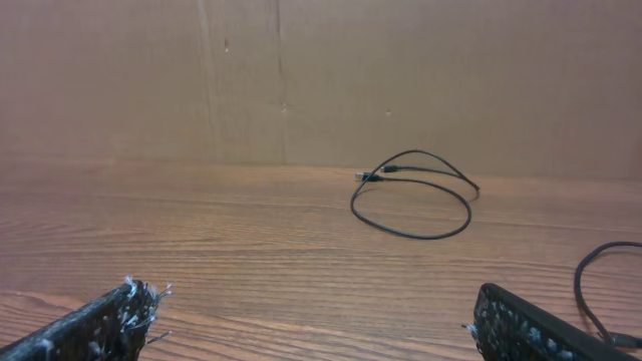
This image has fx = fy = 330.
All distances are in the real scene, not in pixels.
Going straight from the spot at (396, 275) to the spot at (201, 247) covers 9.7 in.
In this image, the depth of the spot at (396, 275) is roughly 14.4 in.
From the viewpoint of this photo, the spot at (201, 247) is 16.6 in away.
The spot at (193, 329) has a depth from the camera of 12.0 in.
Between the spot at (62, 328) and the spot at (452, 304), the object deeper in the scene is the spot at (452, 304).
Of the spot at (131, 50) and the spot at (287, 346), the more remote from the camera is the spot at (131, 50).
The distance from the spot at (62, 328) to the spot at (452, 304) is 13.2 in.
